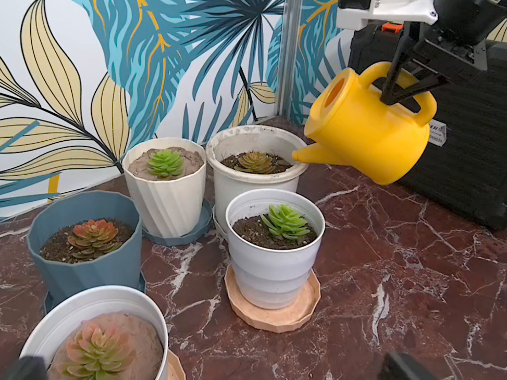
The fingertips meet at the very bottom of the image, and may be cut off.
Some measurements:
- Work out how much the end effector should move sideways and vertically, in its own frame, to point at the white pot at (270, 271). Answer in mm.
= 71 to the right, 211 down
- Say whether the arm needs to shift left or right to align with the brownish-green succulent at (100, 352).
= left
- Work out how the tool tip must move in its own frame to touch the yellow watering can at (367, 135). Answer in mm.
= 185 to the right, 67 down, 329 forward
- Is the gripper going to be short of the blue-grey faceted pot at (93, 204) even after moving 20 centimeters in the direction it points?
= yep
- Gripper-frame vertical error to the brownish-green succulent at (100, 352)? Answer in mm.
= 188 down
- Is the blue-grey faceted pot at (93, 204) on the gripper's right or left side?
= left
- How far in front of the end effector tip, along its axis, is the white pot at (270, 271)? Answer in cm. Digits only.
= 26.9
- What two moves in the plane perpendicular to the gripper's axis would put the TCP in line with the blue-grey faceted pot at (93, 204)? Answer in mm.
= 170 to the left, 179 down
